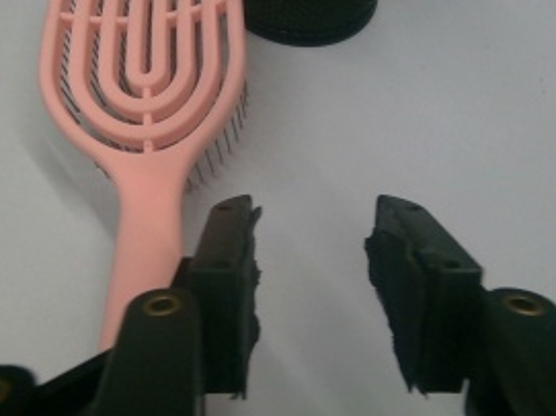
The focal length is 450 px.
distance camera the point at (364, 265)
I'd estimate 16.8 cm.

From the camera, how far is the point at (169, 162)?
14.9 cm from the camera.

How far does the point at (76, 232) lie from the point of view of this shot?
Maybe 16.3 cm.

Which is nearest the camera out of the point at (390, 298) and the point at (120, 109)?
The point at (390, 298), by the look of it.

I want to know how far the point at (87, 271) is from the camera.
It's roughly 15.7 cm from the lens.

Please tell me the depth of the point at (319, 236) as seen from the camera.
Its depth is about 17.1 cm.

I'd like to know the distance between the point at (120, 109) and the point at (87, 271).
~5.8 cm

